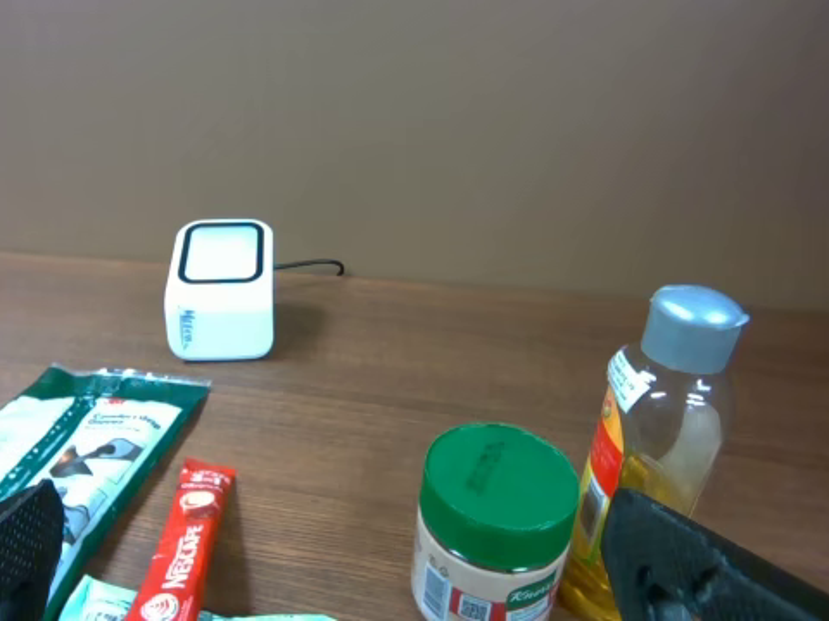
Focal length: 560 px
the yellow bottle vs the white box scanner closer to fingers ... yellow bottle
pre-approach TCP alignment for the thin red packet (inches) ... left by 2.7, then down by 5.5
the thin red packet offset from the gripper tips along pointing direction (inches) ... 3.7
